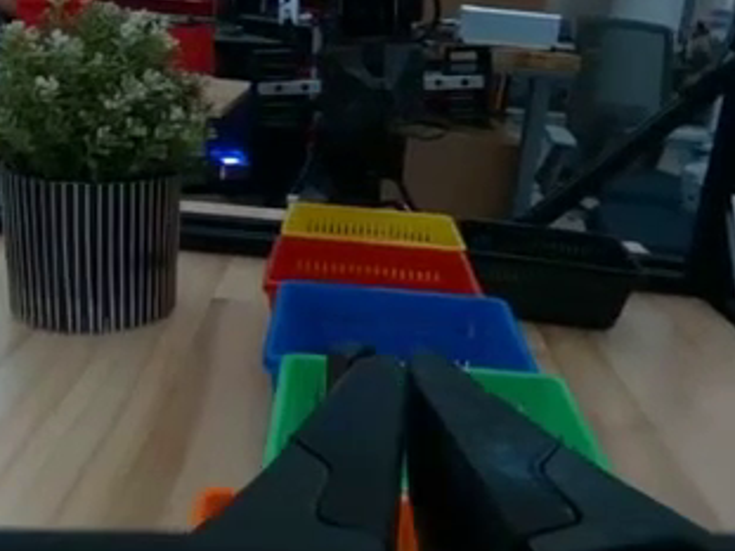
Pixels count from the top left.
[request] Which one is farther, camera-wise: pixel <55, 225> or pixel <244, 445>? Reply in plain English.
[reply] Probably pixel <55, 225>.
[request] how much behind pixel <327, 384> is pixel <107, 353>
Give it in millimetres. Reply in plain English.
[reply] 154 mm behind.
[request] Checking: how far is pixel <724, 67> from my camera right now? Give it in millimetres. Reply in plain English.
[reply] Pixel <724, 67> sits about 784 mm away.
[request] Find the depth of pixel <606, 46>. Give it in millimetres. Reply in plain English.
[reply] I'd say 2640 mm.
[request] Please verify whether the lens is less than 200 mm from pixel <180, 493>. Yes or no?
[reply] no
